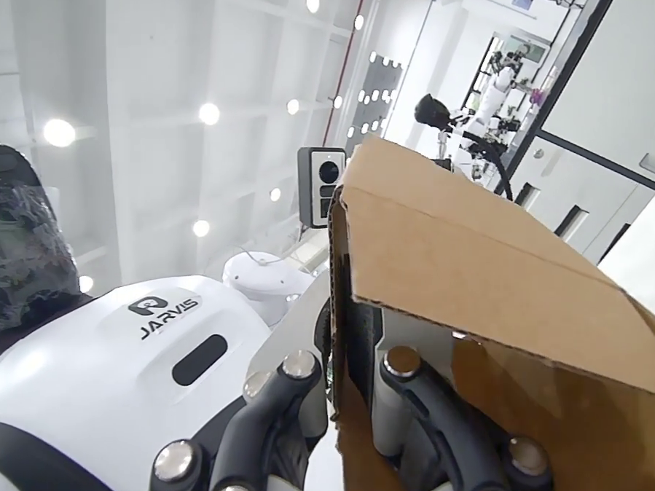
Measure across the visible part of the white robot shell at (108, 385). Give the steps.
Real size ≈ 18.7 cm
Edges: (73, 460), (160, 279)
Size in pixels = √((160 − 73)² + (460 − 279)²) = 201 px
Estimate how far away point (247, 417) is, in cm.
7.5
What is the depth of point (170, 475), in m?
0.07
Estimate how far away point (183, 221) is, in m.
4.54
